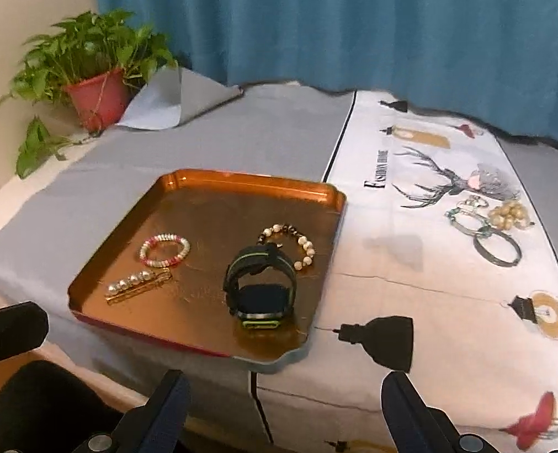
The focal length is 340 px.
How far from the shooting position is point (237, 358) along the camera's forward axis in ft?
0.767

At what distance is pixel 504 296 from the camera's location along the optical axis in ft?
0.925

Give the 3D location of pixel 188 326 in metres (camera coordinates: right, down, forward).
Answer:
(-0.079, 0.085, 0.279)

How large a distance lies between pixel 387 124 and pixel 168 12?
596 millimetres

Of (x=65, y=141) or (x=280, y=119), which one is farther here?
(x=65, y=141)

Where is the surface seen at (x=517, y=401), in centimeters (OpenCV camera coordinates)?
(19.4, 13.1, 19.6)

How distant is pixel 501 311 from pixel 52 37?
2.909ft

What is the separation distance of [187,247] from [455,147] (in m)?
0.486

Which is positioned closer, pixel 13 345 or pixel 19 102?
pixel 13 345

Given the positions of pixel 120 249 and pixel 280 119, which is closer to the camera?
pixel 120 249

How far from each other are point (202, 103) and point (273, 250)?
545 millimetres

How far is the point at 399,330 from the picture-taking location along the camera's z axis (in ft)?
0.859

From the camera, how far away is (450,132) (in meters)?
0.605

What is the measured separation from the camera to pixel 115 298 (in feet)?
1.012

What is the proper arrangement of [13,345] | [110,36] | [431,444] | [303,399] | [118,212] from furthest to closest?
[110,36] > [118,212] > [303,399] > [13,345] > [431,444]

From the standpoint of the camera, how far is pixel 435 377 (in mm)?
224

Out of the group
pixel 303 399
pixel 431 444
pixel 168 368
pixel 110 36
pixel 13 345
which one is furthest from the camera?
pixel 110 36

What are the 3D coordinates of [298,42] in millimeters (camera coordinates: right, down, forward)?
(43, -438, 718)

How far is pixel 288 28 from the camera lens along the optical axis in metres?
0.705

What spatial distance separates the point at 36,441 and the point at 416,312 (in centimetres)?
36.1

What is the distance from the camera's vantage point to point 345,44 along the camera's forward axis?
65.3 cm

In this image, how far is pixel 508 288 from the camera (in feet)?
0.948

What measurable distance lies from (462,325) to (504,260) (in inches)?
4.79
